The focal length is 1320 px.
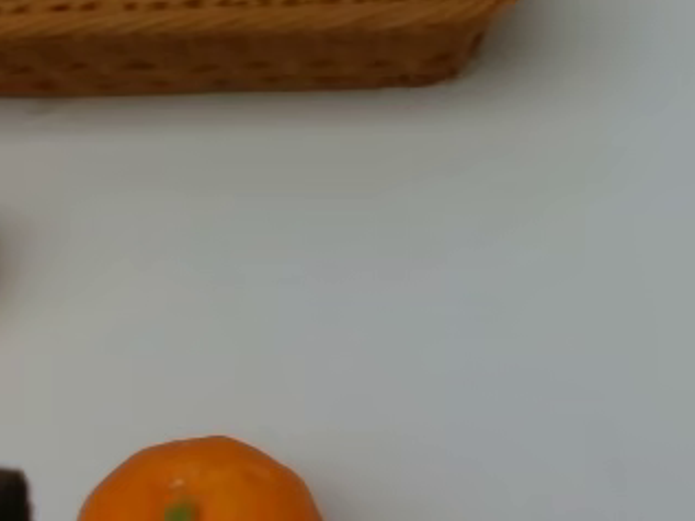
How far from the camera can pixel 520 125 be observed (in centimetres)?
52.8

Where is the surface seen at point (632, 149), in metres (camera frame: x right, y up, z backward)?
(0.112, 0.043, -0.511)

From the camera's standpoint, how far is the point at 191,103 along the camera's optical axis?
1.841 feet

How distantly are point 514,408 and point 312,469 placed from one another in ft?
0.228

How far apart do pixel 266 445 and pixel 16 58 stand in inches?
7.71

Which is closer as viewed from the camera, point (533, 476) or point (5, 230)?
point (533, 476)

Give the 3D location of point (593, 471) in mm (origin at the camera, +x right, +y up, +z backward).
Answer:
(78, -67, -421)

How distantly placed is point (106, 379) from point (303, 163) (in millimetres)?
119

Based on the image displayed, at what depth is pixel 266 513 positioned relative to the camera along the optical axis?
369mm

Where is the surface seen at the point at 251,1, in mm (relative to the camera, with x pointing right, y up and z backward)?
(-36, 97, -491)

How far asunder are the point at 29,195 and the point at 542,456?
0.774 feet

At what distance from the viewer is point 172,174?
1.756ft

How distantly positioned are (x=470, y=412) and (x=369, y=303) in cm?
6.1

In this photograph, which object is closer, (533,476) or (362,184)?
(533,476)

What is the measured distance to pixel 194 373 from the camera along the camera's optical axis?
469 millimetres

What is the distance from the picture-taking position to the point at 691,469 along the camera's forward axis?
0.417 metres

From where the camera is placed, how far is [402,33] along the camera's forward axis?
504mm

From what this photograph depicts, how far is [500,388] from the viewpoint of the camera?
0.447m

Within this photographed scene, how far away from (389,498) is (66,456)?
110 mm

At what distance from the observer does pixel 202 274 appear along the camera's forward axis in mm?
498
